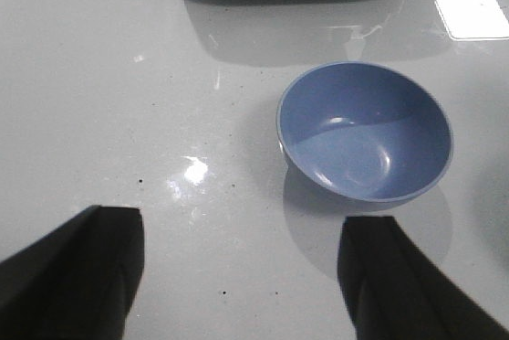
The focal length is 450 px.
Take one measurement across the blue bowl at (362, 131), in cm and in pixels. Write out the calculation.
Physical size: about 13.2 cm
Edges: (278, 132), (451, 132)
Apparent size = 451 - 278 = 173 px
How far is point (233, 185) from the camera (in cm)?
37.6
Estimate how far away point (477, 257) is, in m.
0.345
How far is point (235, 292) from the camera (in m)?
0.324
